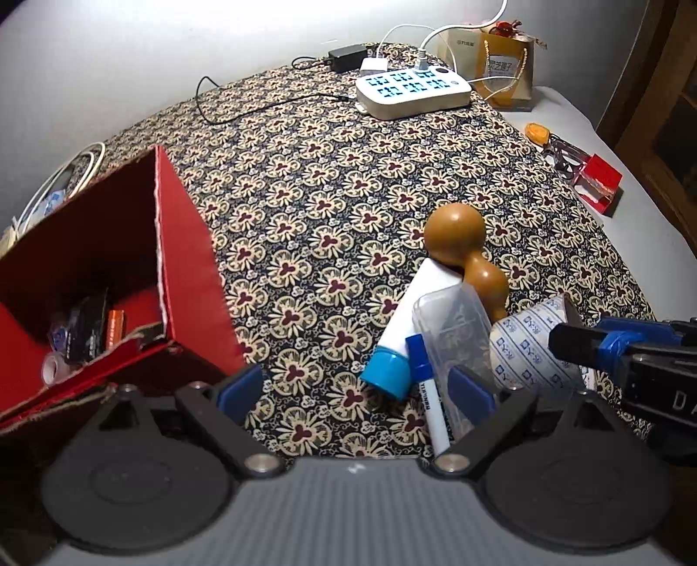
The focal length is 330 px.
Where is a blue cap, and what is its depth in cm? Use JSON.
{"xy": [388, 372], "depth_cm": 21.4}
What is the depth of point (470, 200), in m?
0.32
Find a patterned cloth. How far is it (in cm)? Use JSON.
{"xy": [316, 197], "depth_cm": 32.6}
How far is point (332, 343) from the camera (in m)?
0.25
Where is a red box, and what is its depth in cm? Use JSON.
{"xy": [134, 236], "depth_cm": 27.5}
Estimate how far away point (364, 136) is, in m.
0.38
